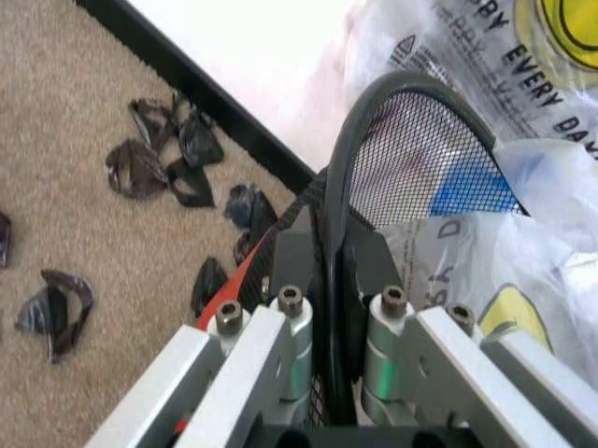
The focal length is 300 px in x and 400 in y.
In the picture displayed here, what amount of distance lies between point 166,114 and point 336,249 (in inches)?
15.30

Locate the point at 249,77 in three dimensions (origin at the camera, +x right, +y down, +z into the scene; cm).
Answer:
(-6.4, -15.4, 41.4)

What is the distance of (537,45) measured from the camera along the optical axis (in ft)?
0.925

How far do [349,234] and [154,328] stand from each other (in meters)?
0.287

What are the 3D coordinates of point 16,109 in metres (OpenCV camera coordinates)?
(-0.302, -0.096, 0.327)

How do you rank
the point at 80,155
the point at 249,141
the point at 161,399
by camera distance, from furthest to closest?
the point at 249,141 > the point at 80,155 > the point at 161,399

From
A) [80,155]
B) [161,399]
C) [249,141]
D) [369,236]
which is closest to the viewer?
[161,399]

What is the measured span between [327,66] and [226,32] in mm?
132

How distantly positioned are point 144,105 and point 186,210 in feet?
0.412

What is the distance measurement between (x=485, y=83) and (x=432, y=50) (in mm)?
60

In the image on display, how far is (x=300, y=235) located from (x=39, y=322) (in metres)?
0.289

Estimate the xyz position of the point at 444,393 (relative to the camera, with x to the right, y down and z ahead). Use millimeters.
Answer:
(34, 29, 71)

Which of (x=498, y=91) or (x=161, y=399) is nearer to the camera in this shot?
(x=161, y=399)

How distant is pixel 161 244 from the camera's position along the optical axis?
0.367m

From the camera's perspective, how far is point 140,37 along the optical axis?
0.413 meters

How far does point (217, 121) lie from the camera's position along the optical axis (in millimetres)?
463

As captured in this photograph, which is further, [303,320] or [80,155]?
[80,155]

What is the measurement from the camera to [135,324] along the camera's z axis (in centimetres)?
32.2

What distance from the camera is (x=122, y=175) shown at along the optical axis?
36.7 cm

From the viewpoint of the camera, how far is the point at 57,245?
12.03 inches

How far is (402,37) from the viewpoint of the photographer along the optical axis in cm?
31.2

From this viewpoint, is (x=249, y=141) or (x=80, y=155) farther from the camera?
(x=249, y=141)

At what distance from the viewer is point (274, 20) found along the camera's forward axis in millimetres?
361
